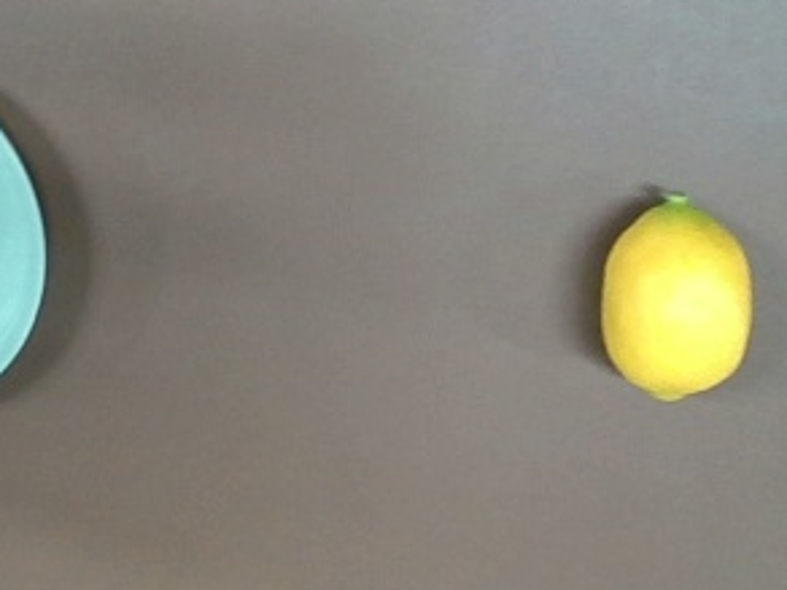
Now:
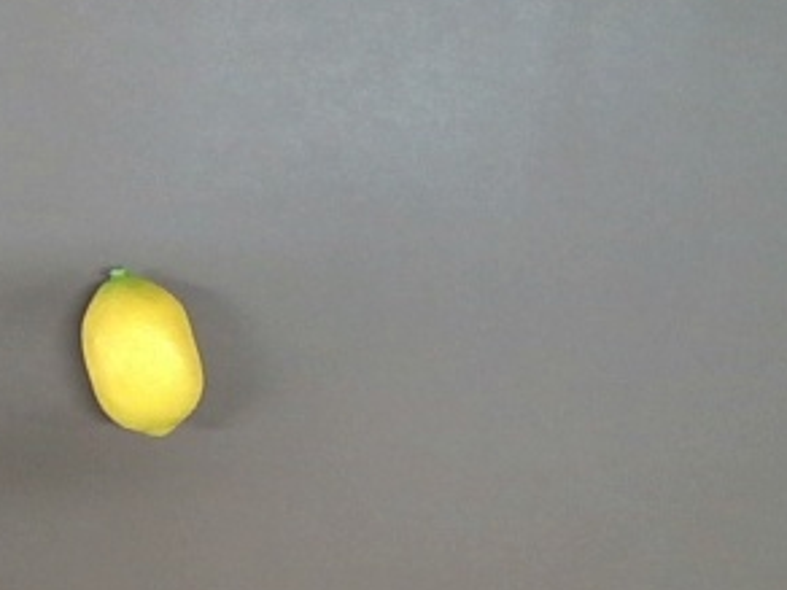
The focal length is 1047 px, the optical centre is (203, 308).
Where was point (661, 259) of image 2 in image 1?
out of view
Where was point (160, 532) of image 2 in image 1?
[601, 488]
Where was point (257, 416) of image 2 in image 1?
[765, 397]
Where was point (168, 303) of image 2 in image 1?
[735, 255]
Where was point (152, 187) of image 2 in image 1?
[744, 100]
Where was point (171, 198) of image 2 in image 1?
[763, 119]
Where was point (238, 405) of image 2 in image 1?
[747, 379]
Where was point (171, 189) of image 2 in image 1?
[766, 109]
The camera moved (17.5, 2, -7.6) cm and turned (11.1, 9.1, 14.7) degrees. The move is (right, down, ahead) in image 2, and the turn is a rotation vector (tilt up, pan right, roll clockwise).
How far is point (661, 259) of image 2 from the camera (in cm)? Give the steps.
Same point in image 1: out of view, so can't triangulate
Depth ≈ 59.5 cm
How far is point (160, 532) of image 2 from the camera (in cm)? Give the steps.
Same point in image 1: (601, 488)
Lens distortion: small
With the camera's turn undone = (601, 488) rotated by (-11.1, -9.1, -14.7) degrees = (492, 602)
Parallax in x = 492 - 160 = 332 px
Pixels from centre = 492 - 203 = 289 px
Depth = (focal length · move right - pixels from centre · move ahead) / parallax = (1047 · 17.5 - 289 · (-7.6)) / 332 = (18322.5 - (-2196.4)) / 332 = 20518.9 / 332 = 61.8 cm
